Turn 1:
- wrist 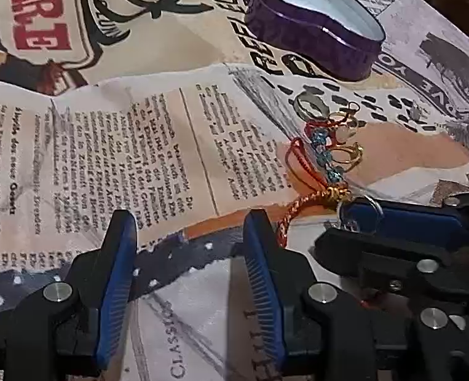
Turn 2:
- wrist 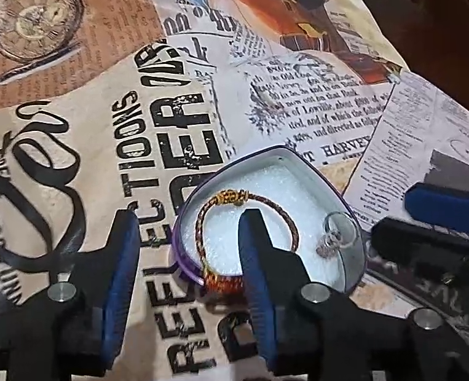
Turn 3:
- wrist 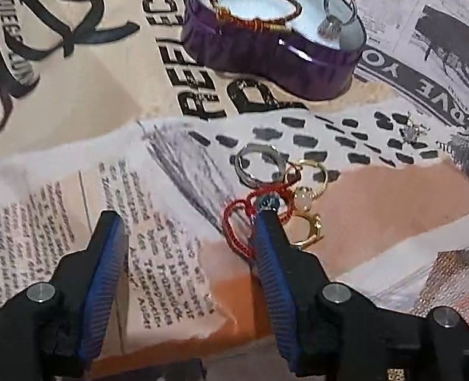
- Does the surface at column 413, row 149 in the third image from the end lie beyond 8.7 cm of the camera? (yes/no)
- yes
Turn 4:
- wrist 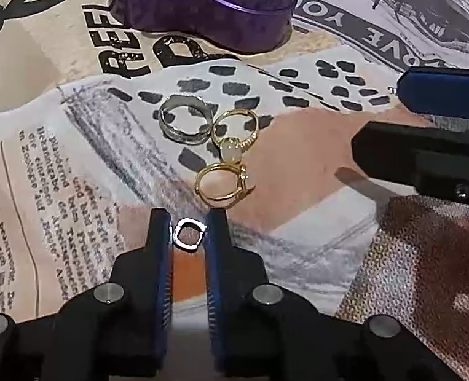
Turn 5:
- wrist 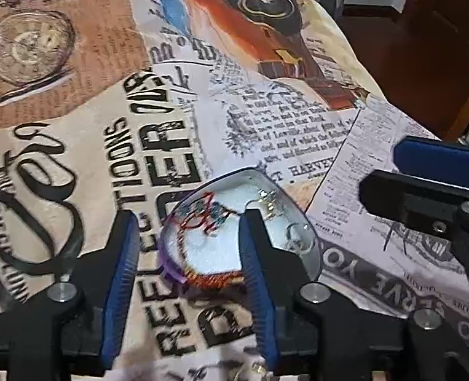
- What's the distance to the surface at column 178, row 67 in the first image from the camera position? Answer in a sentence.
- It's about 20.7 cm away.
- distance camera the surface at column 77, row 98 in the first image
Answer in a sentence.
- It's 18.6 cm away.
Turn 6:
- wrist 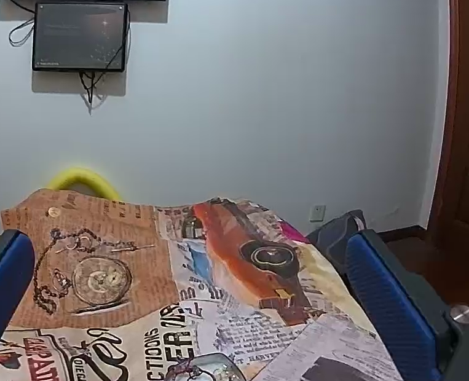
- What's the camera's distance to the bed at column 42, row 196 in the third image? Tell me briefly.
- Roughly 14.4 cm.
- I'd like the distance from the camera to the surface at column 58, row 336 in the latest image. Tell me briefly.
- About 60.2 cm.
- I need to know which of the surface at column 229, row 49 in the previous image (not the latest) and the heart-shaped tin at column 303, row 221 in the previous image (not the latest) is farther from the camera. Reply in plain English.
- The surface at column 229, row 49 in the previous image (not the latest), by depth.
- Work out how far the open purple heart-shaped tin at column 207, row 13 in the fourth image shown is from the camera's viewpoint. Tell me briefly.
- Estimated at 17.1 cm.
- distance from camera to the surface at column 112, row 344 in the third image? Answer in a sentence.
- The surface at column 112, row 344 in the third image sits about 11.9 cm away.
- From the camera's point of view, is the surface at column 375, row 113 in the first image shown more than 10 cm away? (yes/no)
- yes
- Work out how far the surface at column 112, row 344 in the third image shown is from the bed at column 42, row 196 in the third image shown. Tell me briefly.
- About 6.9 cm apart.
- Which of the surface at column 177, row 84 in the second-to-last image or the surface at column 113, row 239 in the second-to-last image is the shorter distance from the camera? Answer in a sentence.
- That would be the surface at column 113, row 239 in the second-to-last image.
